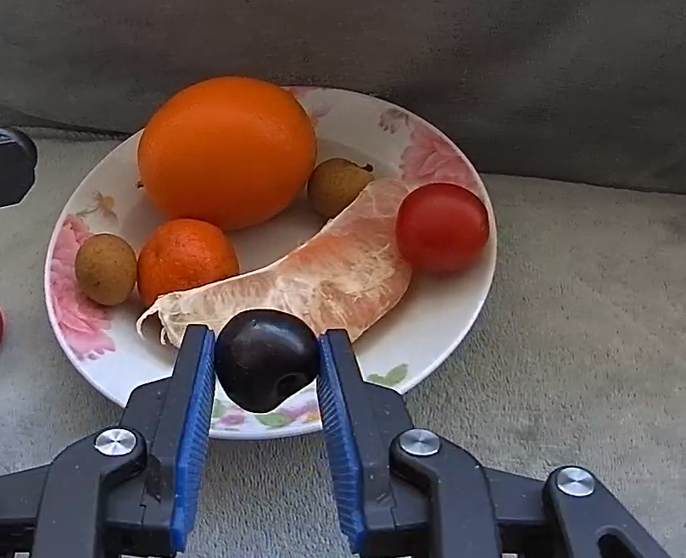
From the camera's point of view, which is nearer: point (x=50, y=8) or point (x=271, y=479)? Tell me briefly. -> Point (x=271, y=479).
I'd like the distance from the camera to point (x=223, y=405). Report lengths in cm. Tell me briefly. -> 15.8 cm.
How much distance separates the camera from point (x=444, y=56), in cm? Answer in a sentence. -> That's 21.1 cm.
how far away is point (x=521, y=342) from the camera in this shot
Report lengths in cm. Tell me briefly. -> Depth: 19.6 cm.
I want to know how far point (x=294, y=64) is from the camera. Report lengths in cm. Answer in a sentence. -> I'd say 23.5 cm.
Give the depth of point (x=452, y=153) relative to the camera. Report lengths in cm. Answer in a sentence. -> It's 21.6 cm away.
